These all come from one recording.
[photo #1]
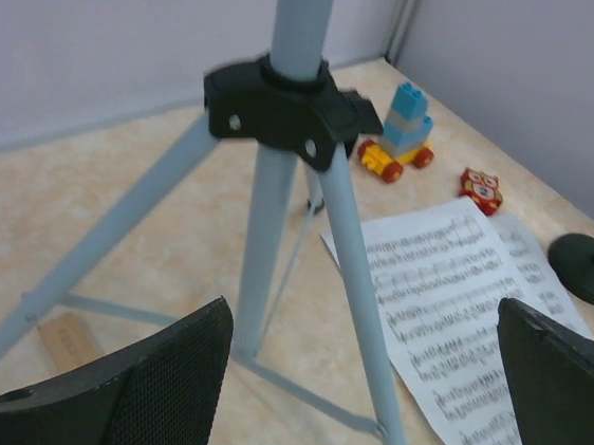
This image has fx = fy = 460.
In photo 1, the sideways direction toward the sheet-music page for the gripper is right.
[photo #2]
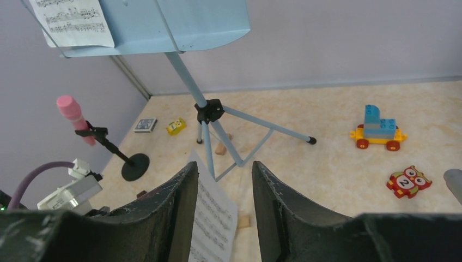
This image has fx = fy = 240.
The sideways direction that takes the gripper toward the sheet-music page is left.
